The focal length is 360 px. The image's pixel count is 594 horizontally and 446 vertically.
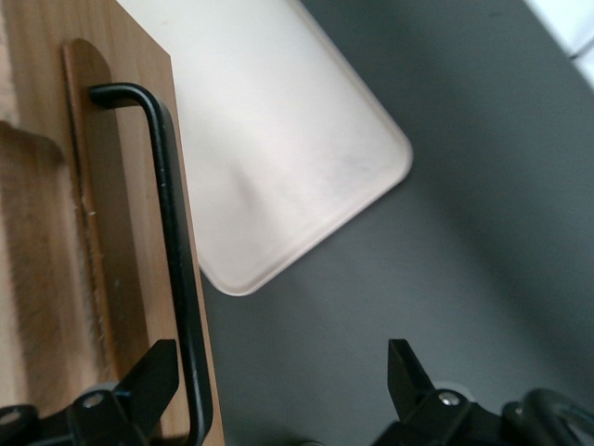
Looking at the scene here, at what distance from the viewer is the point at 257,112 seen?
41.7 cm

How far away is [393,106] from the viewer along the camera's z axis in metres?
0.404

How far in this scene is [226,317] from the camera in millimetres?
433

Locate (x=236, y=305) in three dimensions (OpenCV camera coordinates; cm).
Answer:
(-7.8, 9.8, 43.1)

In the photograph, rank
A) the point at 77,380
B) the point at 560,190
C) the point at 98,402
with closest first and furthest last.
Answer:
the point at 98,402, the point at 77,380, the point at 560,190

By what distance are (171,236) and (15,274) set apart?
55 mm

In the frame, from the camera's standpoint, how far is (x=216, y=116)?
422mm

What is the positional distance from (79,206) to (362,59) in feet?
1.164

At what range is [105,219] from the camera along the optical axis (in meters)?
0.155

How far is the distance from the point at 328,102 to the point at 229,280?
0.781 feet

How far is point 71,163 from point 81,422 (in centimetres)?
9.9

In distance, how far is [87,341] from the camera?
14.1cm

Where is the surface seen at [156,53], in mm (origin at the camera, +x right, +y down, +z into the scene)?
(-101, -118, 246)

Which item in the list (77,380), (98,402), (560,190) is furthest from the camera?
(560,190)

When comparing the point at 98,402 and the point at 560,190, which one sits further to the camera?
the point at 560,190

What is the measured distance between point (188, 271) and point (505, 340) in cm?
39.0

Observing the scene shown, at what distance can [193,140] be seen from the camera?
0.426 meters

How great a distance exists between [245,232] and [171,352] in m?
0.295

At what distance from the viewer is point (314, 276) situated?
16.56 inches

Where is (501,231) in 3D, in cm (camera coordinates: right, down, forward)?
(22.5, 0.9, 39.9)

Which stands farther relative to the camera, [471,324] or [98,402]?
[471,324]

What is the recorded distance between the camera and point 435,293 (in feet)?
1.338
